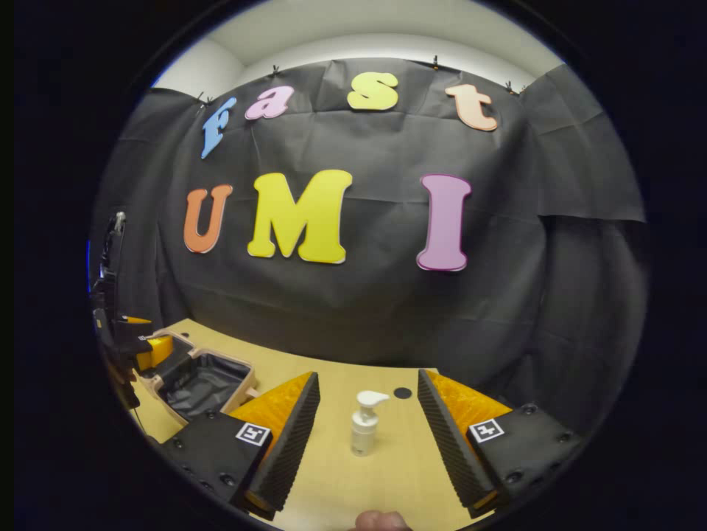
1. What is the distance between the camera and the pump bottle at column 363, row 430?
31.6 cm
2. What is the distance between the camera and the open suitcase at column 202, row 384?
46.3 cm
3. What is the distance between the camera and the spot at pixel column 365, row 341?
75.6 cm
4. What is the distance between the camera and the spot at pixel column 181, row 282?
87.8 cm
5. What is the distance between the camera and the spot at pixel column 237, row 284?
79.9 cm
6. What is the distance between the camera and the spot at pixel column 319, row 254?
73.8 cm
